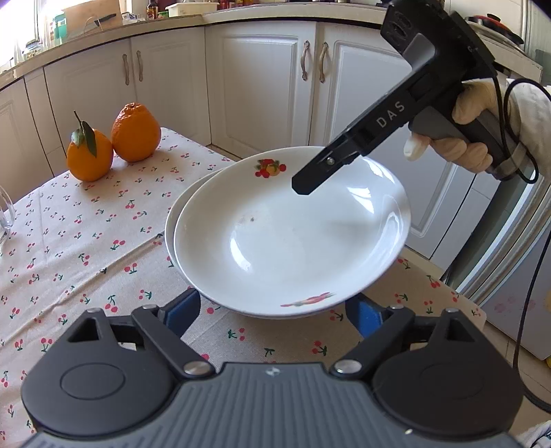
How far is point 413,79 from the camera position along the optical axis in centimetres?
12.2

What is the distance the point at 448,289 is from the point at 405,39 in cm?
22.8

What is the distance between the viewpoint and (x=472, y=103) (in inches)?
4.94

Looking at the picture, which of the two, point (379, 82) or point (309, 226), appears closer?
point (309, 226)

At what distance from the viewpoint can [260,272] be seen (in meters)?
0.17

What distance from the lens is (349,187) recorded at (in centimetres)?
19.8

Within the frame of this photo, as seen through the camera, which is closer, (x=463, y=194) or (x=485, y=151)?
(x=485, y=151)

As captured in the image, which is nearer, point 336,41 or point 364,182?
point 364,182

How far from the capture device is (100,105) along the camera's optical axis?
0.79m

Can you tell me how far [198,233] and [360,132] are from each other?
0.13 metres

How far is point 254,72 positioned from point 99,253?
0.95m

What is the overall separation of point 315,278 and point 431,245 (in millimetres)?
812

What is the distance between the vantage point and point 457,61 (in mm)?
108

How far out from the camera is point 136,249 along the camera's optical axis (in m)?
0.23

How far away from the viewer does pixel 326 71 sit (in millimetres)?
706

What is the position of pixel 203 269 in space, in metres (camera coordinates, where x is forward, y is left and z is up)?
(0.156, 0.044, -0.023)

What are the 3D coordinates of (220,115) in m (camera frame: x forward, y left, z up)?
(1.192, 0.266, 0.588)

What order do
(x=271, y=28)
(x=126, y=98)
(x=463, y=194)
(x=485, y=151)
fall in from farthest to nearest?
(x=126, y=98)
(x=271, y=28)
(x=463, y=194)
(x=485, y=151)

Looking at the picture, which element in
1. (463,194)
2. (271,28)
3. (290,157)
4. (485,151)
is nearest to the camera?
(485,151)

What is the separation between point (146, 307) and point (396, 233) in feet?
0.45

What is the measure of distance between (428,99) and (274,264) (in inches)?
5.92

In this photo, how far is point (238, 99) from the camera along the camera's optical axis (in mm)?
1047

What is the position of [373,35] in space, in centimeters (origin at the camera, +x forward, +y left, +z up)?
(52.8, -28.4, 55.7)
